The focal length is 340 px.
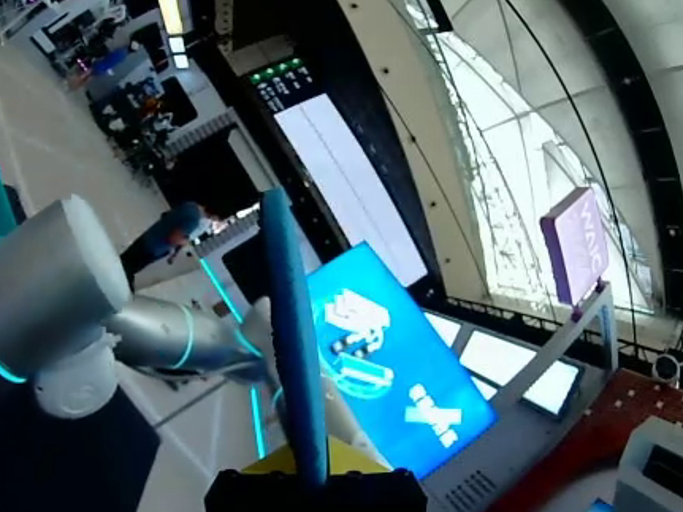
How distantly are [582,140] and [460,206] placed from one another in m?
2.75

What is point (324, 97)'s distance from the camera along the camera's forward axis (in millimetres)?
6445

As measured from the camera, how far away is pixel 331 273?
1549 millimetres

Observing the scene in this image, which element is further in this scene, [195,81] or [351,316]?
[195,81]

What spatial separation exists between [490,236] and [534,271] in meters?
1.06

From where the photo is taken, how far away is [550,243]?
1.79m

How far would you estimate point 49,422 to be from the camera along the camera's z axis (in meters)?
0.42

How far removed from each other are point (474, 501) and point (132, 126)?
7.73 metres

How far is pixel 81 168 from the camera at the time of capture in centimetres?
325.8

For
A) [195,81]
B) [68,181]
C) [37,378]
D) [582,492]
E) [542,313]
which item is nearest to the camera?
[37,378]

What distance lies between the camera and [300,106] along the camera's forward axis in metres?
6.38

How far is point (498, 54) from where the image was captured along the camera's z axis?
4071mm

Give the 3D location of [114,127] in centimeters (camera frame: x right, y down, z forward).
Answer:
(-425.6, -269.5, 508.3)

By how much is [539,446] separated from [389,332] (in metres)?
1.83

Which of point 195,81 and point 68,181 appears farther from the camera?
point 195,81

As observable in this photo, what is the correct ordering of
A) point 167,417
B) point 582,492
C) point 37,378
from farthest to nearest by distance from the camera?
1. point 167,417
2. point 582,492
3. point 37,378

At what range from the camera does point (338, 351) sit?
4.582 feet

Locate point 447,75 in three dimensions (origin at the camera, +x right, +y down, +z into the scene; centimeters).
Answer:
(187.1, -324.3, 510.8)

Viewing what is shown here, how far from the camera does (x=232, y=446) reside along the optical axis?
3.06 meters

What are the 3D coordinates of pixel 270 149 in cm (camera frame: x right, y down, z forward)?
(-142.4, -222.3, 658.6)

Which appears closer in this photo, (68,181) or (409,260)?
(68,181)

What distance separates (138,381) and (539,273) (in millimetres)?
5506

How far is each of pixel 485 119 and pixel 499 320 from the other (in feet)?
10.95
